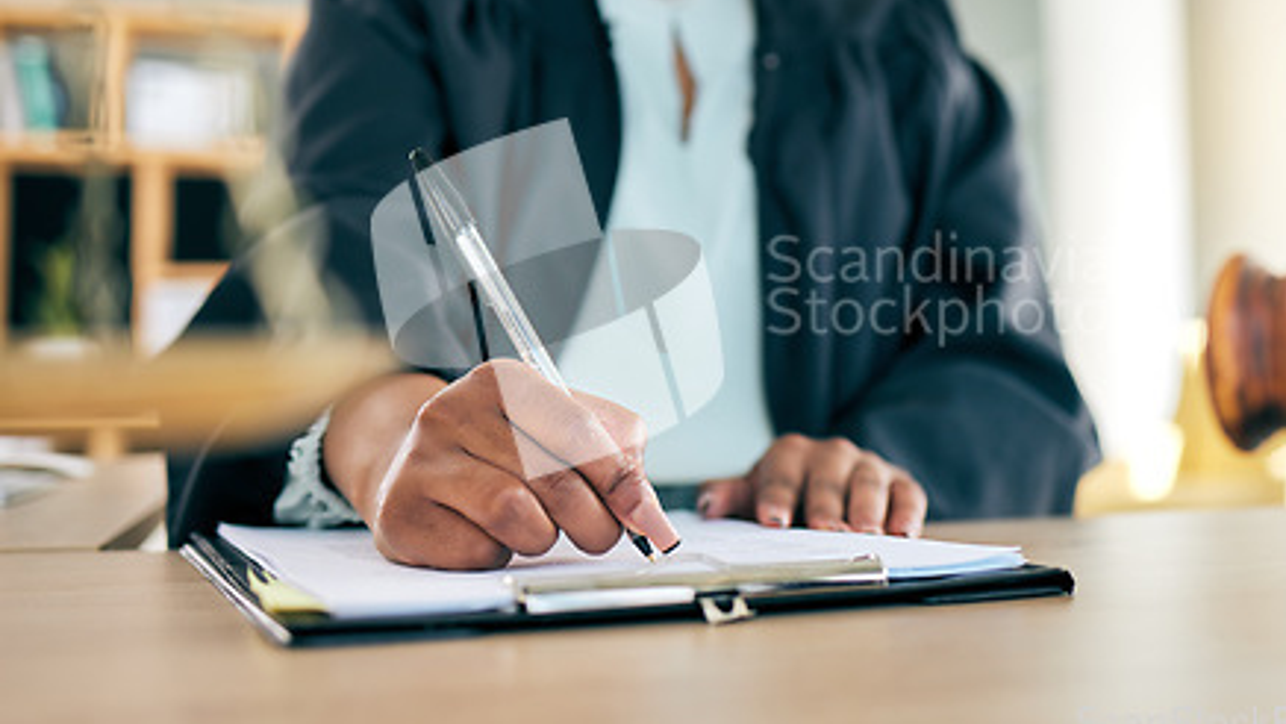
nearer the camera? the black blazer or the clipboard the clipboard
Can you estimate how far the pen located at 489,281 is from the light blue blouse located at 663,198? 42.7 cm
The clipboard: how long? 25.5 cm
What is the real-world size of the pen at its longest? 15.7 cm
